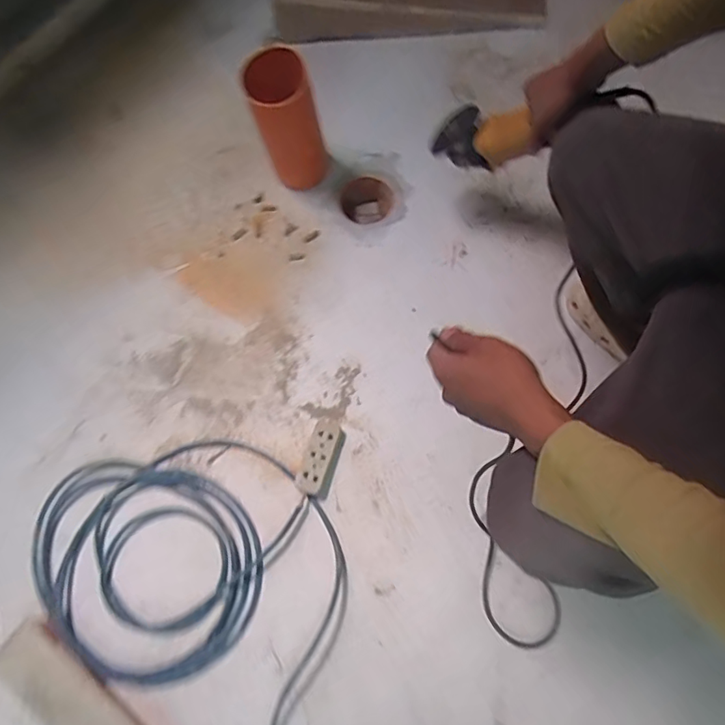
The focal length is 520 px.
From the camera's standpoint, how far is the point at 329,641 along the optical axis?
735 mm

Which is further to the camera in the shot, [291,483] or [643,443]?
[291,483]

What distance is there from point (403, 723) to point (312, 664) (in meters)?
0.14

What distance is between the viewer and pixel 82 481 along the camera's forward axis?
822 millimetres

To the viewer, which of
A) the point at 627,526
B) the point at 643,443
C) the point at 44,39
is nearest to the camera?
the point at 627,526

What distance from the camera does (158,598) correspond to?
0.77m

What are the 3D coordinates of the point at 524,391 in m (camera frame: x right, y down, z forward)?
(0.129, 0.023, 0.414)

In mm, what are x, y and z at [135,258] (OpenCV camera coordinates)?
(-411, -189, 943)

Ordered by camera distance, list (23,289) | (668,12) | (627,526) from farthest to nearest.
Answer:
(23,289), (668,12), (627,526)

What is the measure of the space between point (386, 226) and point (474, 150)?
221 mm

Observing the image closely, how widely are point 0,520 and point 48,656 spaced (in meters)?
0.23

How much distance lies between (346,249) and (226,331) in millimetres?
262

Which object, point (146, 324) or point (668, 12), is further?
point (146, 324)

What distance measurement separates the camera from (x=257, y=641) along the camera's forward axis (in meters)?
0.74

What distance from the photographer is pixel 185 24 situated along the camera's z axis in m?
1.13

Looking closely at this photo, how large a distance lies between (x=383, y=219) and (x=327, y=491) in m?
0.50

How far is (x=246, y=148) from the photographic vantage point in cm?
100.1

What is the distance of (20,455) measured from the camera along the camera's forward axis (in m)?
0.83

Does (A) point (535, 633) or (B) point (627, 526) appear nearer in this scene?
(B) point (627, 526)

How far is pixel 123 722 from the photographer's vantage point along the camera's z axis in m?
0.71

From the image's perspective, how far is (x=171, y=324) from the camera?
903 mm

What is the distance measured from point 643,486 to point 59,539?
82.2 cm

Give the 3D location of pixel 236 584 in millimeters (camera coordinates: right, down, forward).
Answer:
(-185, 326, 763)
